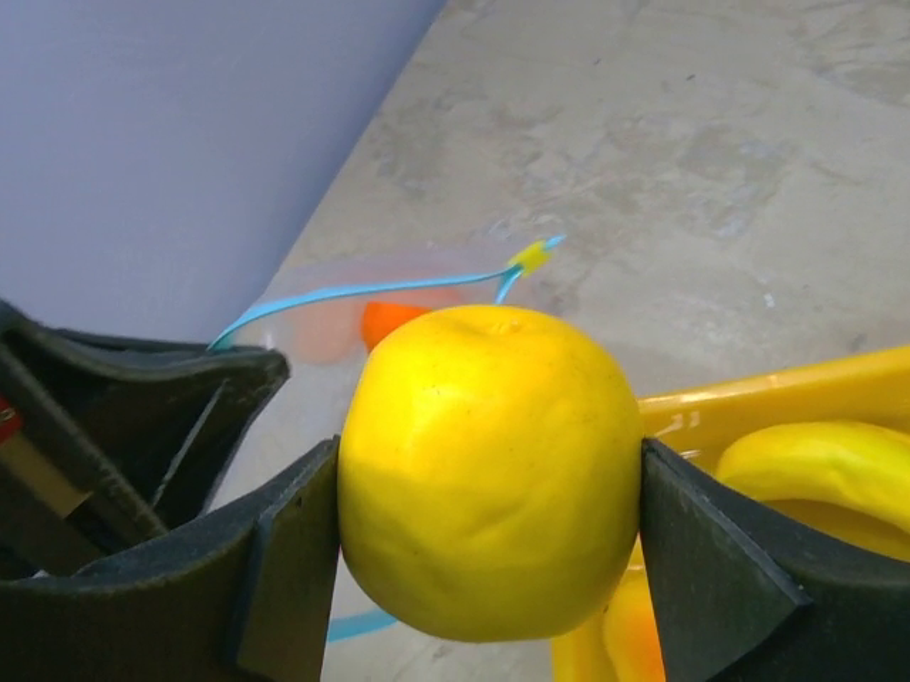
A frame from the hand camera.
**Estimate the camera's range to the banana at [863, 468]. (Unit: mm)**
254 millimeters.

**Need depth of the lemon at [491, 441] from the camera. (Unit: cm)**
11.1 centimeters.

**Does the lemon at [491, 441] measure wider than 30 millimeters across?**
Yep.

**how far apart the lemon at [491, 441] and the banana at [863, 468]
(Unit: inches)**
8.3 inches.

